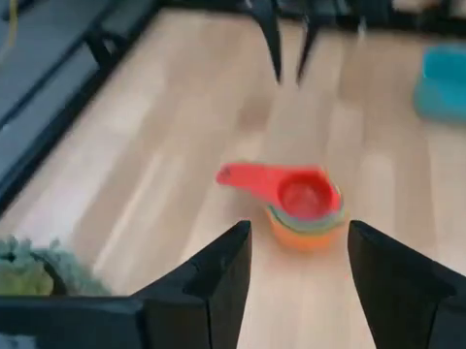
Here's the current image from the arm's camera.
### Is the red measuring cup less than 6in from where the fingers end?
No.

